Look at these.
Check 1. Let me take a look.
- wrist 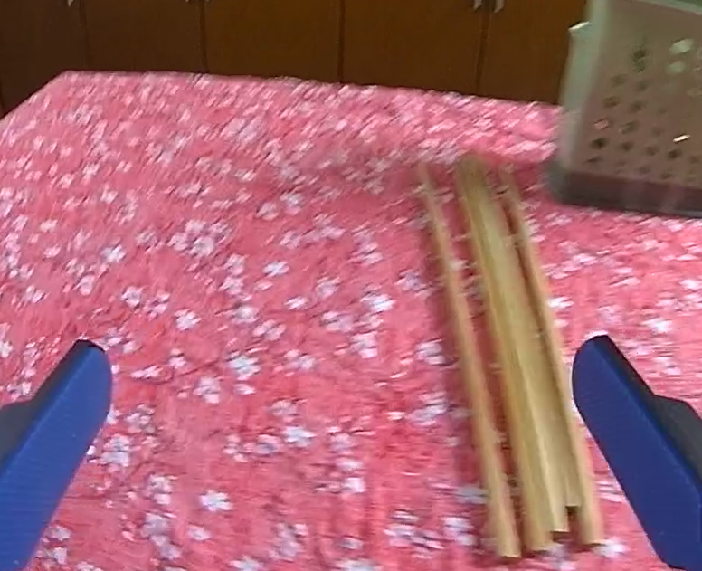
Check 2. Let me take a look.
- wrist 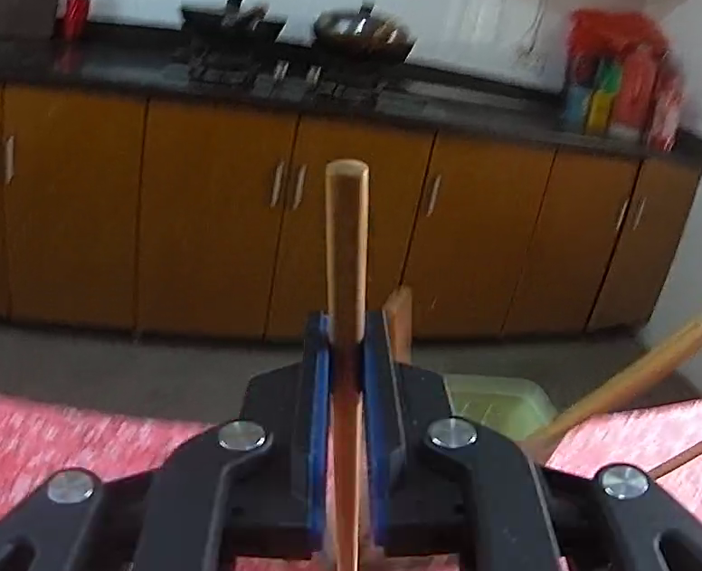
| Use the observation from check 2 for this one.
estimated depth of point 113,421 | 45 cm. |
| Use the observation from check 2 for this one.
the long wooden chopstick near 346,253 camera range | 10 cm. |
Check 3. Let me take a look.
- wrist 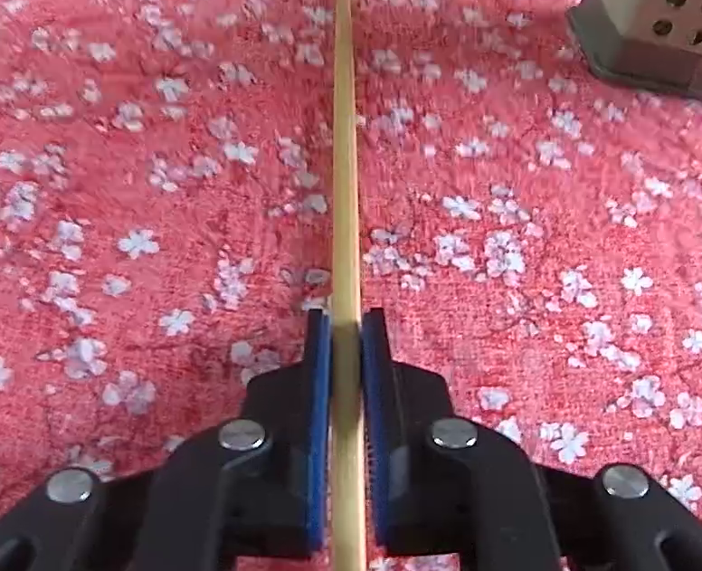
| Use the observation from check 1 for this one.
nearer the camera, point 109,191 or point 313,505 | Point 313,505. |
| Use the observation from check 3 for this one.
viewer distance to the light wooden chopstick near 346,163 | 15 cm. |
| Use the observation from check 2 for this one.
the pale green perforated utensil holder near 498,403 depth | 37 cm. |
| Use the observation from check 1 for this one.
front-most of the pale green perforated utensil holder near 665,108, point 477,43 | The pale green perforated utensil holder near 665,108. |
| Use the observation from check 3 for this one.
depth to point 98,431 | 12 cm. |
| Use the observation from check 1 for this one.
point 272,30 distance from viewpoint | 135 cm. |
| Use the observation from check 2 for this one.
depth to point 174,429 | 46 cm. |
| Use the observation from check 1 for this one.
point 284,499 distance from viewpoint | 19 cm. |
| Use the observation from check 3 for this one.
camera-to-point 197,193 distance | 16 cm. |
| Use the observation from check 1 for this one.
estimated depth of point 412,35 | 134 cm. |
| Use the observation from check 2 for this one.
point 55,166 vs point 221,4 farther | Point 221,4. |
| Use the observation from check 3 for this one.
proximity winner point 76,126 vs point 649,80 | Point 76,126. |
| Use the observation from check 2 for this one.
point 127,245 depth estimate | 138 cm. |
